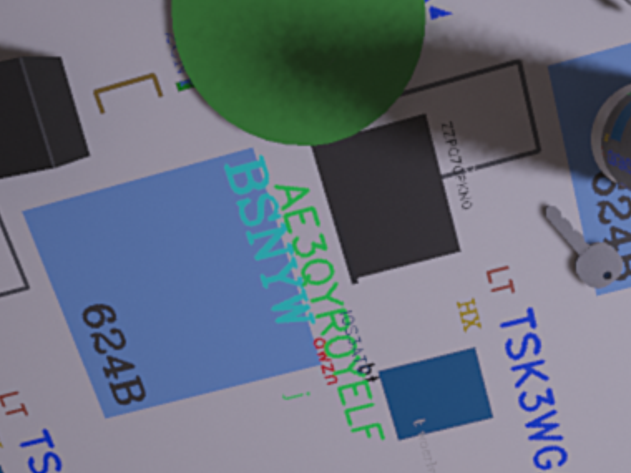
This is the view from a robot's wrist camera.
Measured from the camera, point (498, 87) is 0.292 meters away.
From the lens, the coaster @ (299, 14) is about 0.289 meters away.
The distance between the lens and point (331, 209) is 0.312 meters.
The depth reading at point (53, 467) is 0.357 meters.
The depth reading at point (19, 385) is 0.348 meters.
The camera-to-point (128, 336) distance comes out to 0.336 meters.
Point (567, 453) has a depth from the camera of 0.330 meters.
